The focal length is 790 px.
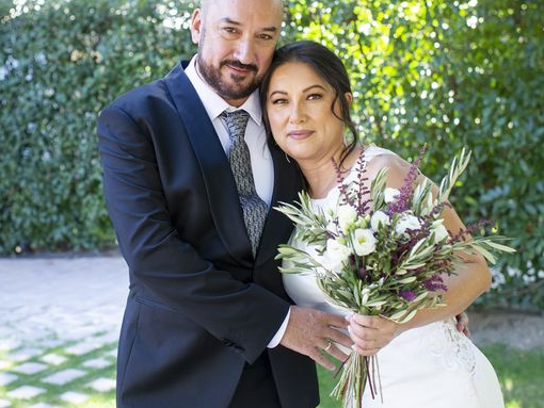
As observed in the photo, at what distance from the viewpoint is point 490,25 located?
18.9ft

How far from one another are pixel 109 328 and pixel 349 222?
4.97m

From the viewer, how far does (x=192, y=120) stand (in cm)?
263

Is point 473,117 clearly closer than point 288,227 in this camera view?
No

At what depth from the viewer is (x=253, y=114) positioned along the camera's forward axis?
282cm

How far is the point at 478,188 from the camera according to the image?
5.99 metres

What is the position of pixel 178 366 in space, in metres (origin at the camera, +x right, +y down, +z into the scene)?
(-0.31, 0.54, 2.62)

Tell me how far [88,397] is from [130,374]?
275 centimetres

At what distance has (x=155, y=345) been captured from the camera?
2628 millimetres

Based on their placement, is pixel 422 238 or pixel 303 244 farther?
pixel 303 244

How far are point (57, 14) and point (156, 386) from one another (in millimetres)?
7163

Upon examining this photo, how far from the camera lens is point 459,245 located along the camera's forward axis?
7.33 ft

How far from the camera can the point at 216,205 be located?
8.35 ft

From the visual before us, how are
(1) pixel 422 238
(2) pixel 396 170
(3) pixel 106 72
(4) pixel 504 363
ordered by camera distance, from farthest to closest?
1. (3) pixel 106 72
2. (4) pixel 504 363
3. (2) pixel 396 170
4. (1) pixel 422 238

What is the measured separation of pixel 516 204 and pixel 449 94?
0.97 meters

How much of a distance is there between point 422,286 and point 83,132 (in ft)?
24.3

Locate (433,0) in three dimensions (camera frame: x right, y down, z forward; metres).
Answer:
(1.22, -1.54, 5.89)

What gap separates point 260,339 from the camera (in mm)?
2464

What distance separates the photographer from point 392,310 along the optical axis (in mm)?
2248

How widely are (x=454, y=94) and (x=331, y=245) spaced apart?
4.08m

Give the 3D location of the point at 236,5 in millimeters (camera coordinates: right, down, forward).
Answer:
(-125, -692, 2728)

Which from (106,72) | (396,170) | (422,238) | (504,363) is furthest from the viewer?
(106,72)

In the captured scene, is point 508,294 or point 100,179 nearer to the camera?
point 508,294
